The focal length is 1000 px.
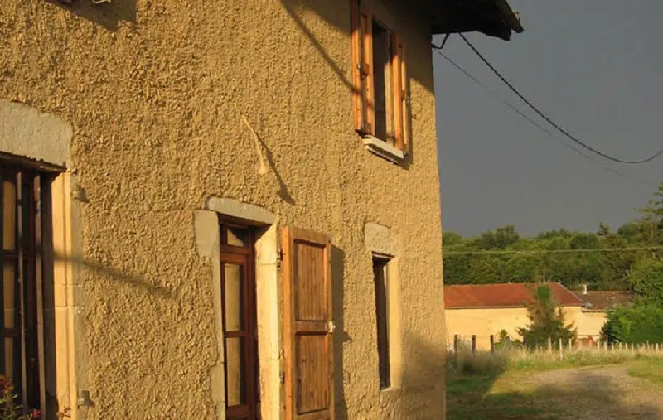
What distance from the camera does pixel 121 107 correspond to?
5598mm

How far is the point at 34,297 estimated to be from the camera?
498 centimetres

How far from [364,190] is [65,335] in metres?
4.42

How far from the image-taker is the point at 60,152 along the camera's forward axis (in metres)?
5.07

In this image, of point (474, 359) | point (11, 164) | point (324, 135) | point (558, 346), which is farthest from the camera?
point (558, 346)

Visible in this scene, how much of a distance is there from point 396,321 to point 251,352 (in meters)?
2.76

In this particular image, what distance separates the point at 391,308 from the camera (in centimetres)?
968

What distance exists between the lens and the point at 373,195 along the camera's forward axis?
30.3 feet

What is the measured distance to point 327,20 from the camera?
28.3ft

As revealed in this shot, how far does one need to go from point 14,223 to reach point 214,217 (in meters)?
1.73

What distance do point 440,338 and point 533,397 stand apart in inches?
347

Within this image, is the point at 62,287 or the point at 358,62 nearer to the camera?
the point at 62,287

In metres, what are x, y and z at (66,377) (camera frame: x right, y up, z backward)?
(-1.33, -0.84, -5.02)

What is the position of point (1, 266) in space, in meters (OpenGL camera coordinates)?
(-1.58, -0.27, -4.77)

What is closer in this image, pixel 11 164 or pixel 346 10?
pixel 11 164

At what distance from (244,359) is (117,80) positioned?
244cm

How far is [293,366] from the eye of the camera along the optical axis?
727 cm

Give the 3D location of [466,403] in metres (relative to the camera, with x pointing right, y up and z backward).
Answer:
(2.47, -3.55, -18.30)

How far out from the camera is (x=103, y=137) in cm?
543

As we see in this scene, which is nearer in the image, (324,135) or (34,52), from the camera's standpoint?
(34,52)

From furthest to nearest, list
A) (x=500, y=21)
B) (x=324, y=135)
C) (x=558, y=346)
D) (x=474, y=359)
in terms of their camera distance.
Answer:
(x=558, y=346), (x=474, y=359), (x=500, y=21), (x=324, y=135)

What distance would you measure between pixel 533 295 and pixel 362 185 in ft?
138

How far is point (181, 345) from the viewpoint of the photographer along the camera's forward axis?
5.99 metres
